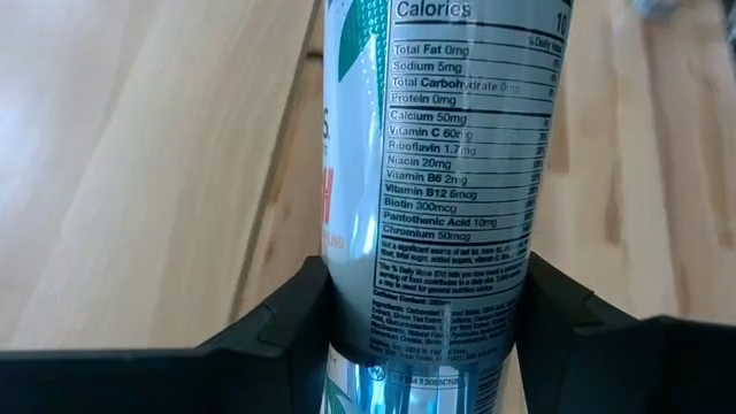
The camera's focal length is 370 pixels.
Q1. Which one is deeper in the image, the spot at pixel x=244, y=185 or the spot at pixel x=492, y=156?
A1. The spot at pixel x=244, y=185.

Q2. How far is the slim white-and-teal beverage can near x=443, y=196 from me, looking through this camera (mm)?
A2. Around 76 mm.

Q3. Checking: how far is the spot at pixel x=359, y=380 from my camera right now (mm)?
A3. Around 88 mm.

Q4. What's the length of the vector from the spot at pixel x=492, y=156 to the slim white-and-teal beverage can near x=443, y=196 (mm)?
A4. Around 13 mm.

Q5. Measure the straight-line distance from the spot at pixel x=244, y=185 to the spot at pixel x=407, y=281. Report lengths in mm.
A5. Around 130 mm.

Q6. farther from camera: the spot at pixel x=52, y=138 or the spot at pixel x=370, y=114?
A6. The spot at pixel x=52, y=138.

